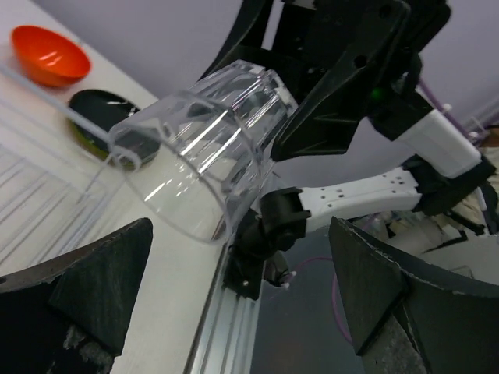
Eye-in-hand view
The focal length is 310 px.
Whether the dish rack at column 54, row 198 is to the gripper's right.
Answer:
No
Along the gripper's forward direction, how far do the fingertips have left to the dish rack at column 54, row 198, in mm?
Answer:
179 millimetres
